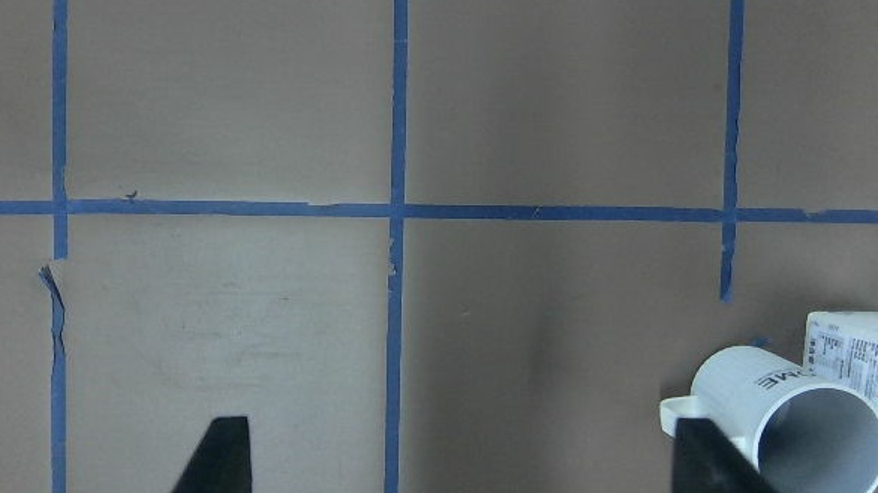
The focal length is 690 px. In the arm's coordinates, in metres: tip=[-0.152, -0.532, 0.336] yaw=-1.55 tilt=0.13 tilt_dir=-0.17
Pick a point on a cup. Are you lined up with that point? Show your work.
Cup: pixel (799, 426)
Where the gripper would land: (413, 274)
Offset right in the picture ≈ 0.264 m
Offset up in the picture ≈ -0.109 m
Picture right, in the arm's axes = (cos(yaw), sin(yaw)) = (cos(-1.55), sin(-1.55)) = (0.021, -1.000)
Picture up, in the arm's axes = (-sin(yaw), cos(yaw)) = (1.000, 0.021)
Move = offset right · picture right + offset up · picture up = 0.264 · (0.021, -1.000) + (-0.109) · (1.000, 0.021) = (-0.103, -0.266) m
Target = tip + move = (-0.152, -0.532) + (-0.103, -0.266) = (-0.255, -0.798) m
Length of the move = √((-0.103)² + (-0.266)²) = 0.285 m
Lined up (within 0.02 m)? 0.285 ≥ 0.02, so no
